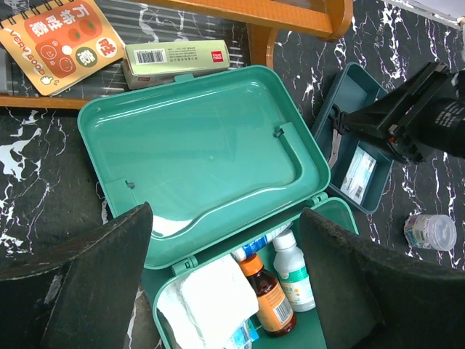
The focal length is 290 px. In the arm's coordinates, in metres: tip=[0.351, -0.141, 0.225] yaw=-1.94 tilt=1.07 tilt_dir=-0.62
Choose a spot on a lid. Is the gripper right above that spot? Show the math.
Lid: pixel (216, 149)
Going straight down, the gripper lands at: (170, 215)
Error right in the picture ≈ 0.047 m
Error up in the picture ≈ 0.067 m
Picture right, in the arm's axes = (cos(yaw), sin(yaw)) = (cos(-1.94), sin(-1.94)) = (-0.361, -0.933)
Picture up, in the arm's axes = (-sin(yaw), cos(yaw)) = (0.933, -0.361)
Move = error right * picture right + error up * picture up = 0.047 * (-0.361, -0.933) + 0.067 * (0.933, -0.361) = (0.046, -0.068) m
Goal = tip + move = (0.351, -0.141) + (0.046, -0.068) = (0.397, -0.209) m
Length of the move = sqrt(0.046^2 + (-0.068)^2) = 0.082 m
Lined up (within 0.02 m)? 0.082 >= 0.02, so no
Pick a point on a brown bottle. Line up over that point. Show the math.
Brown bottle: pixel (277, 316)
Going straight down, the gripper lands at: (170, 215)
Error right in the picture ≈ 0.142 m
Error up in the picture ≈ -0.117 m
Picture right, in the arm's axes = (cos(yaw), sin(yaw)) = (cos(-1.94), sin(-1.94)) = (-0.361, -0.933)
Picture up, in the arm's axes = (-sin(yaw), cos(yaw)) = (0.933, -0.361)
Move = error right * picture right + error up * picture up = 0.142 * (-0.361, -0.933) + (-0.117) * (0.933, -0.361) = (-0.160, -0.090) m
Goal = tip + move = (0.351, -0.141) + (-0.160, -0.090) = (0.191, -0.231) m
Length of the move = sqrt((-0.160)^2 + (-0.090)^2) = 0.184 m
Lined up to begin with (within 0.02 m)? 0.184 >= 0.02, so no
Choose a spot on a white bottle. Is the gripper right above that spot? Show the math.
White bottle: pixel (289, 262)
Going straight down, the gripper lands at: (170, 215)
Error right in the picture ≈ 0.164 m
Error up in the picture ≈ -0.056 m
Picture right, in the arm's axes = (cos(yaw), sin(yaw)) = (cos(-1.94), sin(-1.94)) = (-0.361, -0.933)
Picture up, in the arm's axes = (-sin(yaw), cos(yaw)) = (0.933, -0.361)
Move = error right * picture right + error up * picture up = 0.164 * (-0.361, -0.933) + (-0.056) * (0.933, -0.361) = (-0.111, -0.133) m
Goal = tip + move = (0.351, -0.141) + (-0.111, -0.133) = (0.240, -0.274) m
Length of the move = sqrt((-0.111)^2 + (-0.133)^2) = 0.173 m
Lined up (within 0.02 m)? 0.173 >= 0.02, so no
